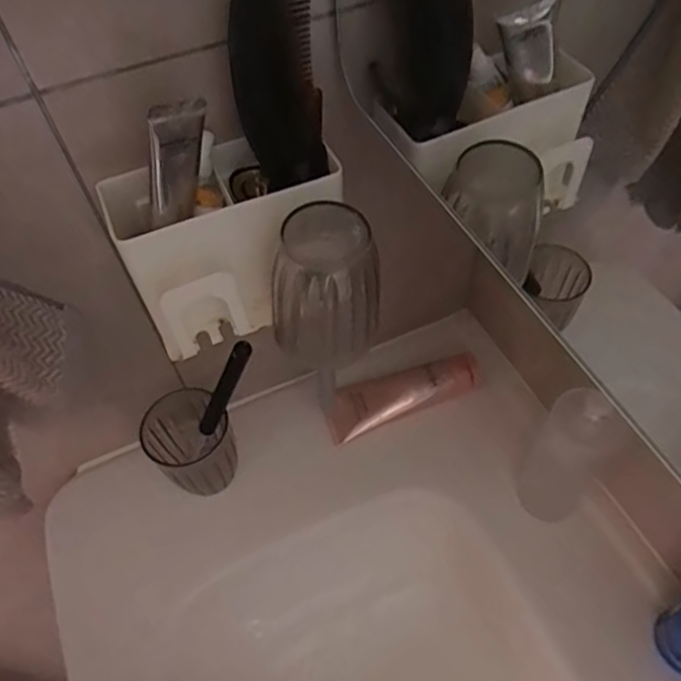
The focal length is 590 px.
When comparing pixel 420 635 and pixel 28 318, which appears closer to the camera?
pixel 28 318

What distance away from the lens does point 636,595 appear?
0.519 metres

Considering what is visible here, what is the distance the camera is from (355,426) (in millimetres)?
580

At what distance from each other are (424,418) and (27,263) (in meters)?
0.366

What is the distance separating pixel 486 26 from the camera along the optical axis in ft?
1.307

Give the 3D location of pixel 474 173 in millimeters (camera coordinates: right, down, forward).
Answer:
(84, -104, 370)

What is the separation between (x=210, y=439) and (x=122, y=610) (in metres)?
0.157

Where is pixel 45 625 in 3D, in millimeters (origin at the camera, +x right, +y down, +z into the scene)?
(-383, 370, 769)

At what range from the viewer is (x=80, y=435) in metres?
0.547

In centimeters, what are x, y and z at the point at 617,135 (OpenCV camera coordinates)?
(23.4, -17.3, 50.1)

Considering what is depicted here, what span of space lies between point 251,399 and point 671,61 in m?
0.476

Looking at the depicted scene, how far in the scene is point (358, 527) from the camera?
1.824 feet

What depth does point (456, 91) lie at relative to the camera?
39.4 cm

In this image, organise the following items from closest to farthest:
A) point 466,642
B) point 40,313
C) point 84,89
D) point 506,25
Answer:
point 84,89
point 506,25
point 40,313
point 466,642

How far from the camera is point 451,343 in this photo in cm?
67.9

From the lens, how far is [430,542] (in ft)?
1.851

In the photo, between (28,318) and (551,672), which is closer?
(28,318)

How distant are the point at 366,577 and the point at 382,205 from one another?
13.35 inches

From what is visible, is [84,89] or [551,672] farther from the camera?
[551,672]

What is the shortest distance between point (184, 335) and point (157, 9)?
19.9 cm

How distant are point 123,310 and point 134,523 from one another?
0.200 meters

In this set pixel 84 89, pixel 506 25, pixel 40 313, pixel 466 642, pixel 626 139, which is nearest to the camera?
pixel 84 89

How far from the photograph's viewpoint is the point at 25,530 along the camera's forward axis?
644mm
